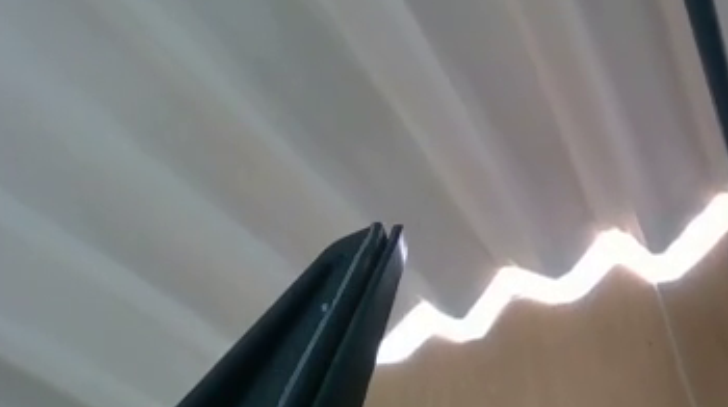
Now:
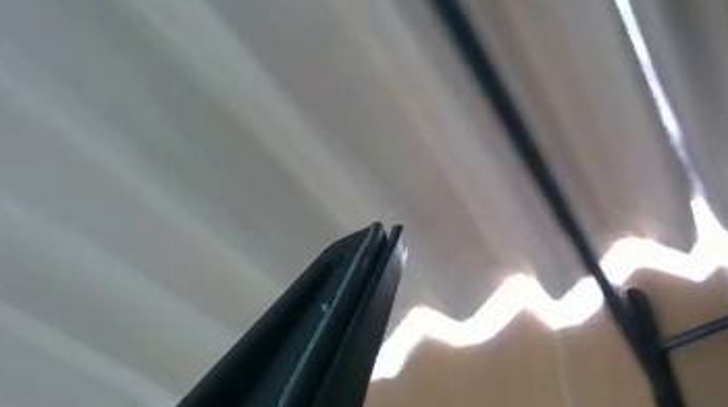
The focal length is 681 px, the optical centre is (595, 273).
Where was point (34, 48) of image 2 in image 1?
out of view
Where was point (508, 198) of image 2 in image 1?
[624, 144]
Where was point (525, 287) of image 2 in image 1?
[620, 242]
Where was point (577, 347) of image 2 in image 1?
[678, 301]
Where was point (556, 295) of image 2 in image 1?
[656, 249]
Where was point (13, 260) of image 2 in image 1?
[118, 201]
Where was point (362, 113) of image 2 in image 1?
[492, 47]
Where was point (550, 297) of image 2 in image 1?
[648, 252]
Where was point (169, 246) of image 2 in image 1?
[277, 188]
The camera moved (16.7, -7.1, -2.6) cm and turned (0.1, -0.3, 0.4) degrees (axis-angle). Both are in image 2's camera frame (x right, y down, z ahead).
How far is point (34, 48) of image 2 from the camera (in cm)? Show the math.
Match in image 1: out of view, so can't triangulate
Depth: about 71.4 cm
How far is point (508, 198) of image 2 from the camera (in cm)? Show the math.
Match in image 1: (624, 144)
Lens distortion: small
With the camera's turn undone = (624, 144) rotated by (-0.1, 0.3, -0.4) degrees = (627, 145)
Disparity in x = 627 - 508 = 119 px
Pixels from centre = 627 - 595 = 32 px
Depth = (focal length * move right - pixels from centre * move ahead) / disparity = (681 * 16.7 - 32 * (-2.6)) / 119 = (11372.7 - (-83.2)) / 119 = 11455.9 / 119 = 96.3 cm
